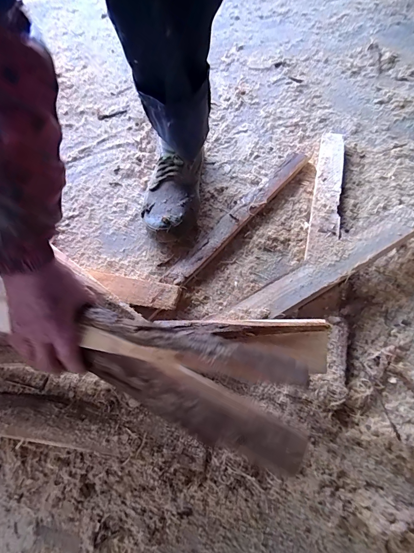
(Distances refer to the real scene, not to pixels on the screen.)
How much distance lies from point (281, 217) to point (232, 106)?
33.8 cm

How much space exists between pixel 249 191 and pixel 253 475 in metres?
0.443

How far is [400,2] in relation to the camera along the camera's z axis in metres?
0.878

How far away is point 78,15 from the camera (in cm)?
99.4

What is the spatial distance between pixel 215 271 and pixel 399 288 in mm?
275

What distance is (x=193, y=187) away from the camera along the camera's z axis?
1.844 feet

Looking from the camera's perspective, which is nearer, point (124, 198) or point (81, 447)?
point (81, 447)

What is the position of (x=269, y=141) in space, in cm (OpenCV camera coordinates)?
(12.8, -27.8, 66.5)

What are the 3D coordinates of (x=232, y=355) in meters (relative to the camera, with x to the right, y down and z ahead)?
(0.028, 0.083, 0.340)

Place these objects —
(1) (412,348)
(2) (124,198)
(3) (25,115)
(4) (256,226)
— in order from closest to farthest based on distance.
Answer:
(3) (25,115)
(1) (412,348)
(4) (256,226)
(2) (124,198)

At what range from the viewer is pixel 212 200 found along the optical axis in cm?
59.6

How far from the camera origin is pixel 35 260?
32.8cm

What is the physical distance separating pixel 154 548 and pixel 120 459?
0.314 feet

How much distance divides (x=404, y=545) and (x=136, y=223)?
0.562 m

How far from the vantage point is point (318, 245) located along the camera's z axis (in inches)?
19.85

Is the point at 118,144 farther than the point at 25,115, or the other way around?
the point at 118,144

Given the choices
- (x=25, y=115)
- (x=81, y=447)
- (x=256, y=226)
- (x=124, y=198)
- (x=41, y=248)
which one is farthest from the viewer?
(x=124, y=198)

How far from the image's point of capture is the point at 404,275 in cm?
48.2

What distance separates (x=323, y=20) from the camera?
0.892m

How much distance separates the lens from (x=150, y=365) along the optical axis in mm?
363

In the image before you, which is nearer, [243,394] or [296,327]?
[296,327]

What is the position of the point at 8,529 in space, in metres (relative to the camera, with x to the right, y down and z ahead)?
(-0.231, 0.295, 0.373)

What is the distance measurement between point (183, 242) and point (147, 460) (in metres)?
0.329
